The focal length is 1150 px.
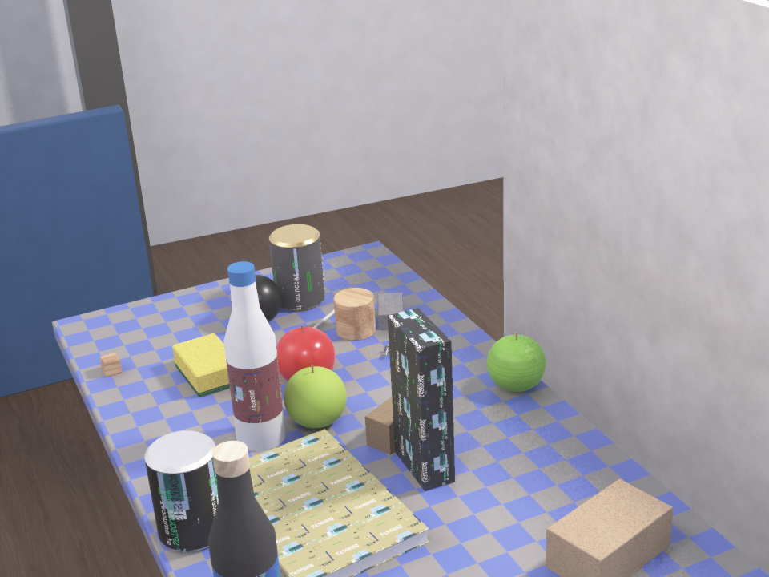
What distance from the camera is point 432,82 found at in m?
3.86

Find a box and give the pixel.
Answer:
(388, 307)

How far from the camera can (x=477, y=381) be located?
1488mm

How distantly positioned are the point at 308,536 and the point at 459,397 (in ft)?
1.08

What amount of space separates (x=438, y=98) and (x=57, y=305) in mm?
1569

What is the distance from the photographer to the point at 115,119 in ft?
9.16

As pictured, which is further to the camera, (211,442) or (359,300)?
(359,300)

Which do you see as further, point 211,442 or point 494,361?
point 494,361

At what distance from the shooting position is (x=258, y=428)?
4.458 feet

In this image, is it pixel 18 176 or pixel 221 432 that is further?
pixel 18 176

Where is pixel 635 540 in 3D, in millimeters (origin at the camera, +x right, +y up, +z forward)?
(248, -249, 1132)

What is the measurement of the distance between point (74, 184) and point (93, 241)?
0.16 meters

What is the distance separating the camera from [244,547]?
99.3 centimetres

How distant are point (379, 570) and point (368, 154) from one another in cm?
281.3

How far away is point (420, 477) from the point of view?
1291 millimetres

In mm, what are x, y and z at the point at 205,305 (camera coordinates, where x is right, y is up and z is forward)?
(-268, -26, 1713)

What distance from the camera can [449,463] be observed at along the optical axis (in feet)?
4.21

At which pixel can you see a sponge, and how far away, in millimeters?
(203, 364), 1495 millimeters

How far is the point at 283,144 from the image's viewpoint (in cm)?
376.2
